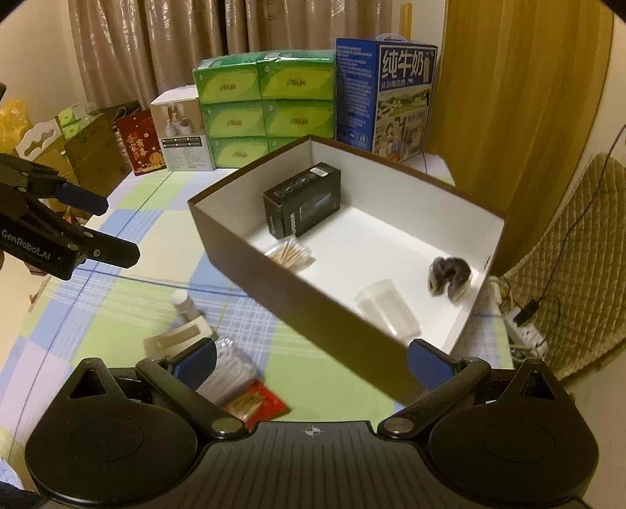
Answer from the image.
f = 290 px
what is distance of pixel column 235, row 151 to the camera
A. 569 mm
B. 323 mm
A
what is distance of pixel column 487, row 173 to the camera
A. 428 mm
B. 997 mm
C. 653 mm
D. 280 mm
C
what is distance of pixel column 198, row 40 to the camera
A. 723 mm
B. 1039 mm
B
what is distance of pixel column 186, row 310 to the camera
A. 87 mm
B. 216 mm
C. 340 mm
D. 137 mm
C
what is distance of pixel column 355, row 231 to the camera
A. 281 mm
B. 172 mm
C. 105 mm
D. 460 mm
D
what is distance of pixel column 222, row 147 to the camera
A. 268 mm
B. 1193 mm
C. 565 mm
C
